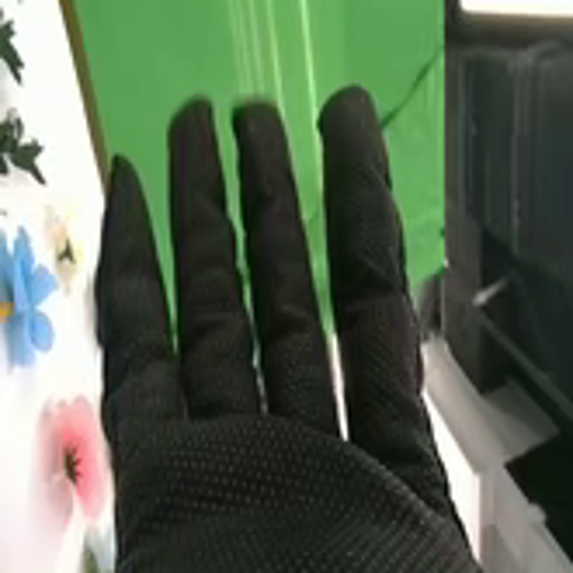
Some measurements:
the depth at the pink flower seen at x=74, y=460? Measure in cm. Measured from the camera, the pink flower seen at x=74, y=460 is 26.6 centimeters away.
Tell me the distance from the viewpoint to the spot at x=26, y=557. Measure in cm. The z-distance from the camera to the spot at x=26, y=557 is 20.7 centimeters.
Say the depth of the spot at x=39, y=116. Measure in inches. Along the camera's viewing axis, the spot at x=39, y=116 is 12.4 inches out.
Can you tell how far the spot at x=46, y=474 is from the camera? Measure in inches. The spot at x=46, y=474 appears at a camera distance of 9.5 inches.
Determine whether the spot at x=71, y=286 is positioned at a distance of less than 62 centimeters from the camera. yep
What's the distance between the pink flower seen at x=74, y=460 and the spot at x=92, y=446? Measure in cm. From the pink flower seen at x=74, y=460 to the spot at x=92, y=446 it is 1.2 centimeters.
